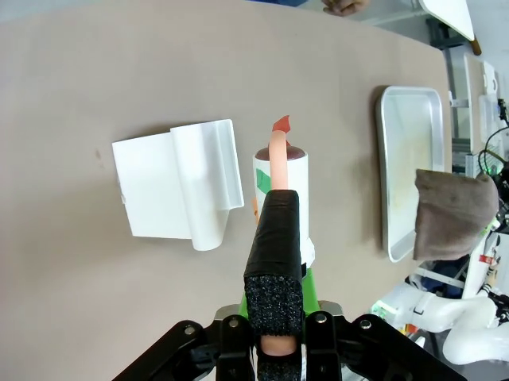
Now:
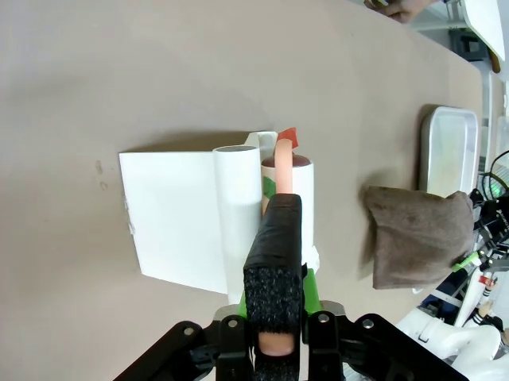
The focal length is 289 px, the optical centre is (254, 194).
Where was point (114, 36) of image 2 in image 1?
[102, 60]
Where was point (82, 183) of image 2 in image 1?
[86, 167]
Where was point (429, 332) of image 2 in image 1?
[423, 305]
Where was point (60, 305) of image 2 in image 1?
[70, 267]
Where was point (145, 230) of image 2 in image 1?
[134, 198]
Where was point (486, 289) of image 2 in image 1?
[489, 269]
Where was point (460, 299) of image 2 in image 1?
[463, 280]
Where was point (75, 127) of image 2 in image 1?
[79, 126]
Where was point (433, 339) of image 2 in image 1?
[427, 310]
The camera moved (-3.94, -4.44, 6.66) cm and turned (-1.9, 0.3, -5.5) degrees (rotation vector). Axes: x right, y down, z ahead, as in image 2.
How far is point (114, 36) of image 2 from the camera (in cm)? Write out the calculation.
Match in image 1: (102, 60)
Lens distortion: too large to triangulate
Estimated depth ≈ 17.6 cm
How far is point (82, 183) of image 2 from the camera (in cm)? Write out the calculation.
Match in image 1: (86, 167)
Lens distortion: too large to triangulate
Estimated depth ≈ 19.0 cm
